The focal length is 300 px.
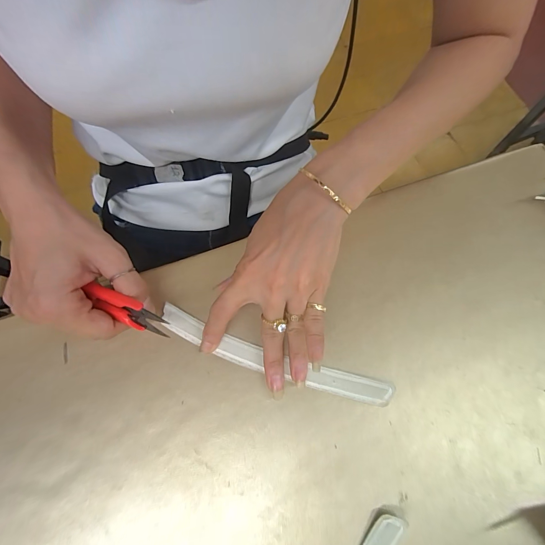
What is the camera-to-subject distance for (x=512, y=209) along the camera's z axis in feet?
0.976

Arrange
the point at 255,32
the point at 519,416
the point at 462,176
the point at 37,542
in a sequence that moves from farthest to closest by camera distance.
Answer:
the point at 462,176 > the point at 519,416 > the point at 37,542 > the point at 255,32

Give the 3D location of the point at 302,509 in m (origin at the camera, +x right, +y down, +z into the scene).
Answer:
(0.021, 0.166, 0.212)

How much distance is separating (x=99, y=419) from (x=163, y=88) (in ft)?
0.785

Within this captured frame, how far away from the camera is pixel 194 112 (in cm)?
21.5

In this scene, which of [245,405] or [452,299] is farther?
[452,299]

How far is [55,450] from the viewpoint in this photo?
8.85 inches

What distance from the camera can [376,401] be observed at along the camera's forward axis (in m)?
0.229

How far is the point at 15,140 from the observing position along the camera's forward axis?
0.228 m

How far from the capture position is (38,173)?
0.222 meters

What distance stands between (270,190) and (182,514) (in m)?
0.304

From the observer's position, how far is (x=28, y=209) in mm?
210

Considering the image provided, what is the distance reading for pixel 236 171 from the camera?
321 millimetres

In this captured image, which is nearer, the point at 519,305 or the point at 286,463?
the point at 286,463

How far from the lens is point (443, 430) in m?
0.227

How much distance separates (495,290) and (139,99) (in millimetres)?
319

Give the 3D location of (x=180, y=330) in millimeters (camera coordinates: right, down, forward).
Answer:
(-76, 48, 251)

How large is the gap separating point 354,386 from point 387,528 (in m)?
0.091

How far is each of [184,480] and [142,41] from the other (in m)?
0.282

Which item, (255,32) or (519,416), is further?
(519,416)

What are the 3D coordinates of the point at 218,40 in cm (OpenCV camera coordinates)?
(-3.2, -13.7, 18.0)

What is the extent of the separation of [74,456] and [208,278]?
16.3 centimetres

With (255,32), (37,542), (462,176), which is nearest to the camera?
(255,32)
